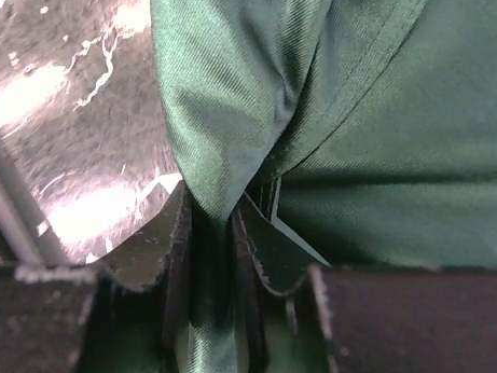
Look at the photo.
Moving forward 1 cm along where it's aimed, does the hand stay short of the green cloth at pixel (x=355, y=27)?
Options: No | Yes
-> Yes
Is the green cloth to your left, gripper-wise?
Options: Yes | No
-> No
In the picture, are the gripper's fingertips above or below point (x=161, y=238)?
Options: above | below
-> above
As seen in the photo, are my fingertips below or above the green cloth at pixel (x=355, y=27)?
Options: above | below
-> below
